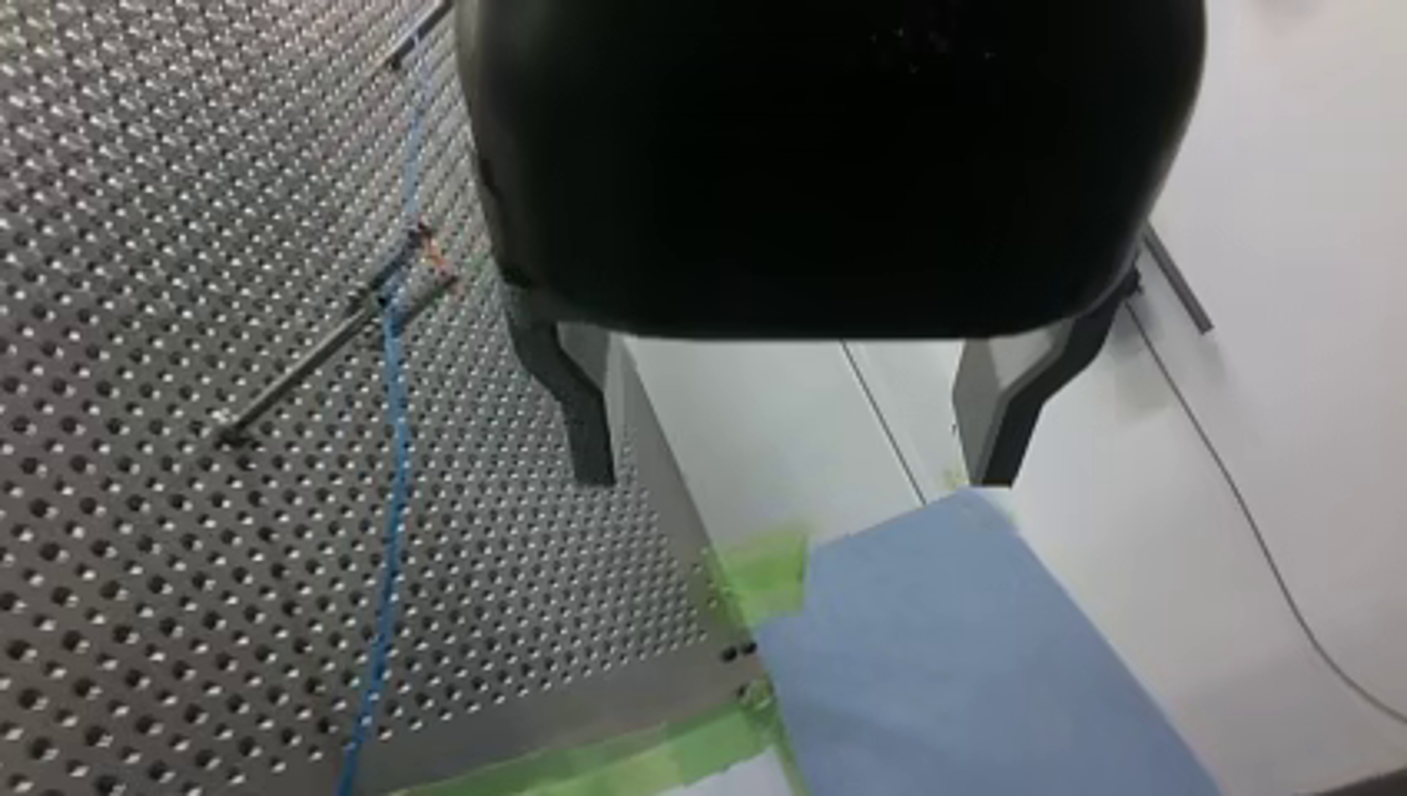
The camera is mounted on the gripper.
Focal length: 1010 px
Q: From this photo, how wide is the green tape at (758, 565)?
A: 7.3 cm or so.
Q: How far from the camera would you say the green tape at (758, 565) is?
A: Close to 83.5 cm.
